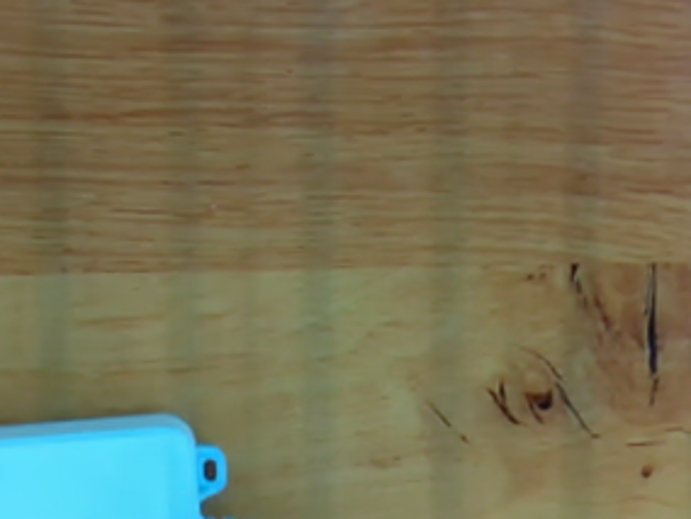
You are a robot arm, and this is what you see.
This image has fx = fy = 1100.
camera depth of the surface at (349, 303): 34 centimeters
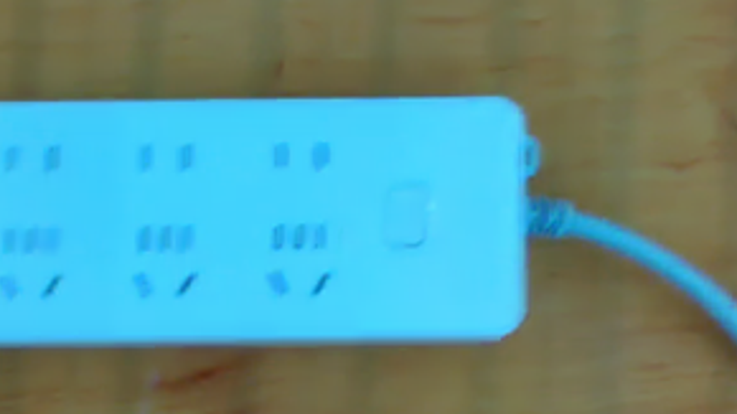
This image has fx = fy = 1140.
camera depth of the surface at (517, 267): 36 centimeters
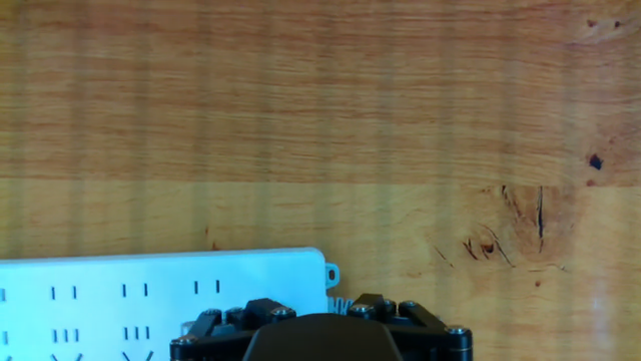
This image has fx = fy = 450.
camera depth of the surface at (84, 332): 27 centimeters
